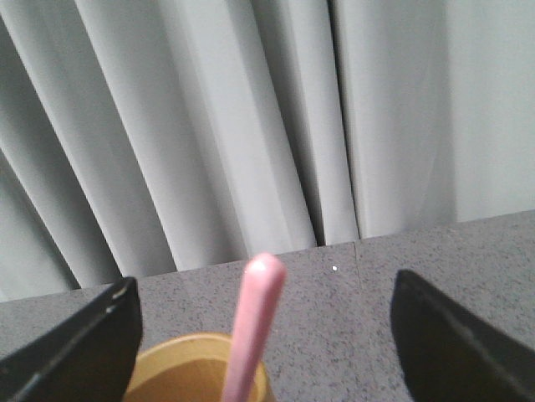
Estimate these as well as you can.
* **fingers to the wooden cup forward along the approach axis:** 0.06 m
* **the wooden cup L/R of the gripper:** Left
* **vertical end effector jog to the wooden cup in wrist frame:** Down: 0.08 m
